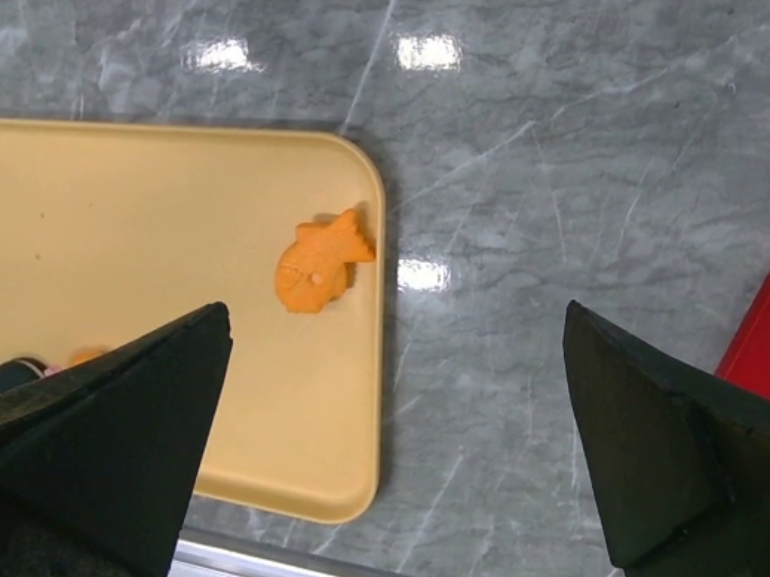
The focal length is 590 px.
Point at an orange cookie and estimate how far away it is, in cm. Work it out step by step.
Position in the image: (310, 276)
Edge pixels: (282, 301), (356, 220)
Size in the image = sqrt((356 - 282)**2 + (301 - 220)**2) = 110 px
Physical size ~ 5.8 cm
Distance from the camera = focal length * physical size / size in the image = 590 * 5.8 / 110 = 31.1 cm
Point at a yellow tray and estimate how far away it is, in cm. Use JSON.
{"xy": [77, 235], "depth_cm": 35.0}
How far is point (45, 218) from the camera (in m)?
0.354
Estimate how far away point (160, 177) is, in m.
0.326
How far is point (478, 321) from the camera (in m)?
0.298
